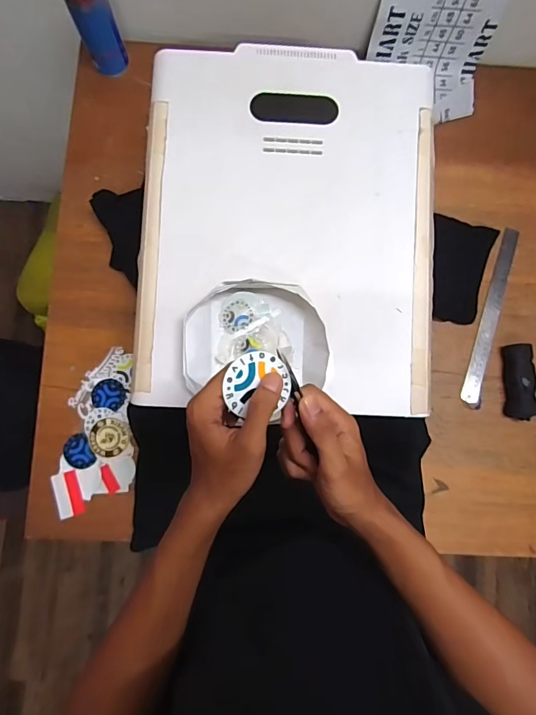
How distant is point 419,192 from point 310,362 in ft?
0.93

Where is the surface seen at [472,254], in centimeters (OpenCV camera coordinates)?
(36.6, -18.4, 73.8)

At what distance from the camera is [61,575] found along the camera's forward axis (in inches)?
55.02

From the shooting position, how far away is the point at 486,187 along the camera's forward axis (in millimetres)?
760

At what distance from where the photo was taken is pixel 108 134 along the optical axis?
0.76 metres

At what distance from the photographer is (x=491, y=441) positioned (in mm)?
713

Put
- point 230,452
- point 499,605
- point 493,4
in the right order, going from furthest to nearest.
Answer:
point 499,605 > point 493,4 > point 230,452

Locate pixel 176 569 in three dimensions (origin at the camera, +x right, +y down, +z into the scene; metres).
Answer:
(-0.077, 0.178, 0.347)

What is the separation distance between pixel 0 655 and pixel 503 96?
82.99 inches

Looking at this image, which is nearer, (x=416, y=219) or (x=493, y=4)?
(x=416, y=219)

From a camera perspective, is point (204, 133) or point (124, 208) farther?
point (124, 208)

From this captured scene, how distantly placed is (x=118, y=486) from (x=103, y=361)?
0.693 feet

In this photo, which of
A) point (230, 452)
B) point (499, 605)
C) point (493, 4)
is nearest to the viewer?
point (230, 452)

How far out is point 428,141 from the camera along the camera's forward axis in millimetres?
582

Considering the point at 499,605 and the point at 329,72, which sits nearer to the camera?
the point at 329,72

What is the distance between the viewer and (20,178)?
1621 mm

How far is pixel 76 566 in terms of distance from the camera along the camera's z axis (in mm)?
1399

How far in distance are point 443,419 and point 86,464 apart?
612mm

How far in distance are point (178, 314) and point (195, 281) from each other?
51 mm

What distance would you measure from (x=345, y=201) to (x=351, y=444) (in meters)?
0.37

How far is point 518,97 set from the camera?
77.7 cm

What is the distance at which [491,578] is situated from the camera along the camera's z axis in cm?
145.4

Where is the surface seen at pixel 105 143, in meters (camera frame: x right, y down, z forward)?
(-0.297, -0.392, 0.754)
